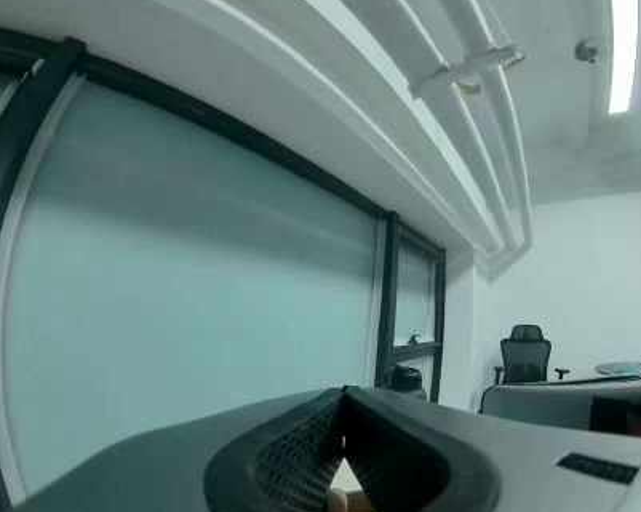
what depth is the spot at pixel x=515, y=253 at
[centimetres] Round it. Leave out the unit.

225

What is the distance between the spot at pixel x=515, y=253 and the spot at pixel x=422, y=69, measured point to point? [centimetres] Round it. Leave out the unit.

248

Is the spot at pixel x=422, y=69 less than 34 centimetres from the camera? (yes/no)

no

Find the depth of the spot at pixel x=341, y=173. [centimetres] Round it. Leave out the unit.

113

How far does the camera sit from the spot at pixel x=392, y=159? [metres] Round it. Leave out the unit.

1.00

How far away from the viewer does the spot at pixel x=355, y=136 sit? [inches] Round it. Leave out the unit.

34

